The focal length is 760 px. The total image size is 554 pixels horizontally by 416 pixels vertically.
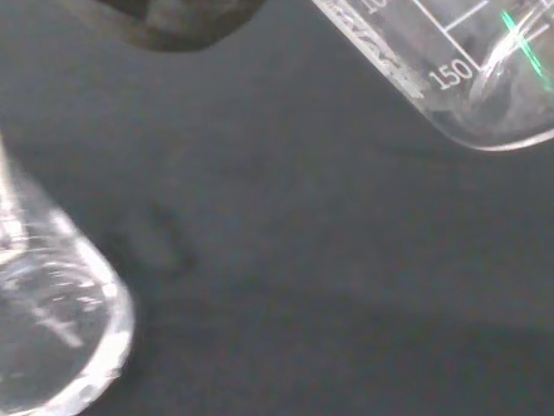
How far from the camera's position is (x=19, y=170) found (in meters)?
0.334

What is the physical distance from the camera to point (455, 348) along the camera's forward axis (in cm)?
24.5

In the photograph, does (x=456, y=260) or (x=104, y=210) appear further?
(x=104, y=210)

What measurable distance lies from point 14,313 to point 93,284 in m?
0.031

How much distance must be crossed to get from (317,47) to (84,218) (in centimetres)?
12.1

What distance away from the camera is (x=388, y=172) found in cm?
28.7

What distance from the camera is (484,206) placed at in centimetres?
26.9

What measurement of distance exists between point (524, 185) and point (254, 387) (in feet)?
0.385

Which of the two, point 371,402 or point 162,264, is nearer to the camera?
point 371,402

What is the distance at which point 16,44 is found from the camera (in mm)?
381

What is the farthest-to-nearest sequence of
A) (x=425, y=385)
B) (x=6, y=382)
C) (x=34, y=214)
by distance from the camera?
(x=34, y=214) > (x=6, y=382) > (x=425, y=385)

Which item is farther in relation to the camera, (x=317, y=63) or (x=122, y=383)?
(x=317, y=63)

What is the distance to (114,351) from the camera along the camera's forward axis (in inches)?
10.83

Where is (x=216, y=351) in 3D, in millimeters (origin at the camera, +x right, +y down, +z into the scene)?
(-20, 49, 266)

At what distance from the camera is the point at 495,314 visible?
0.247 meters

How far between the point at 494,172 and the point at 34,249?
0.179m

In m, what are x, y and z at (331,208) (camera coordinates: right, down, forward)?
(0.020, 0.000, 0.285)

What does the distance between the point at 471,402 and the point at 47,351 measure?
0.489ft

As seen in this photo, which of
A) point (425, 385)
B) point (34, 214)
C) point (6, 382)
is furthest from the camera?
point (34, 214)

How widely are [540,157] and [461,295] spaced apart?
2.44 inches

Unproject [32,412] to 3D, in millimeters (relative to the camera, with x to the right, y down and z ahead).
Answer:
(-83, 69, 269)

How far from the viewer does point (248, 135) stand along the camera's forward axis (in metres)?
0.314

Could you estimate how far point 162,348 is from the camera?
271 millimetres
